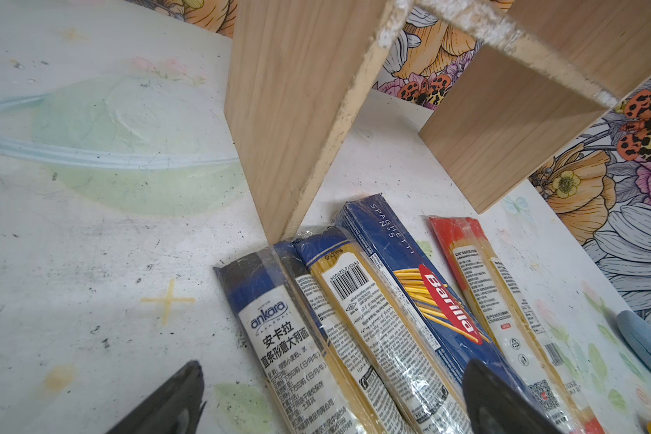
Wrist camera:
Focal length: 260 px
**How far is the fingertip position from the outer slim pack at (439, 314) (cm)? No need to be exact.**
18

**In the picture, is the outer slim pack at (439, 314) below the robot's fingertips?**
no

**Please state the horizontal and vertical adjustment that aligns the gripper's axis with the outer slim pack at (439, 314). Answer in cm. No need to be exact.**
right: 10, down: 9

